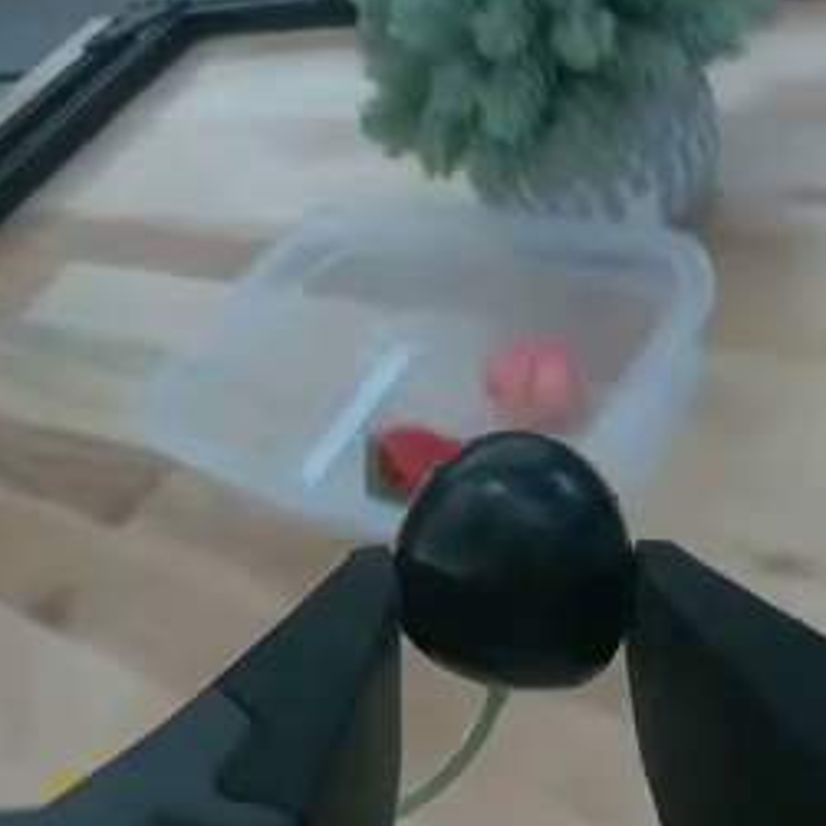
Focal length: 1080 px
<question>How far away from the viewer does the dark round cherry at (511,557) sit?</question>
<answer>I'd say 4 in.</answer>
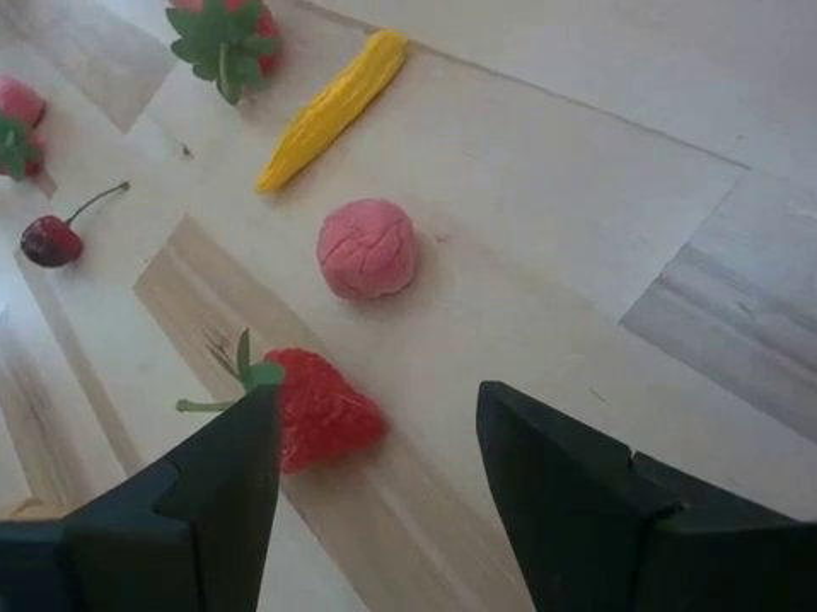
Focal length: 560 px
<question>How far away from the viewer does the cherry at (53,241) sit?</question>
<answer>I'd say 10 in.</answer>
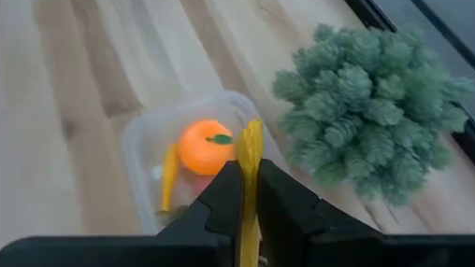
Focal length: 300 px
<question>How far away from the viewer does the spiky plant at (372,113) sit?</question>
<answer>I'd say 8 in.</answer>
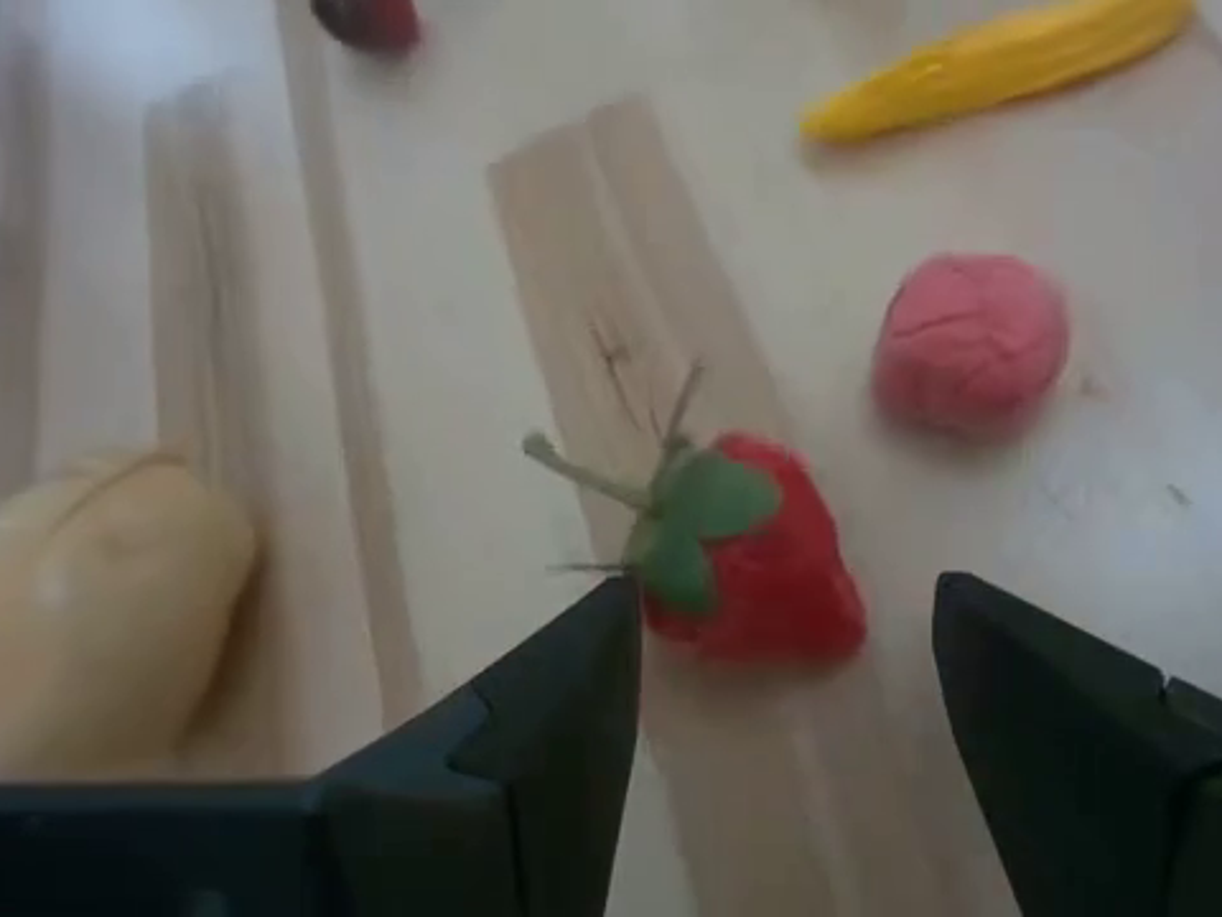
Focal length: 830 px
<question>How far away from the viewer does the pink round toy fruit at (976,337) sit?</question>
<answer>I'd say 5 in.</answer>
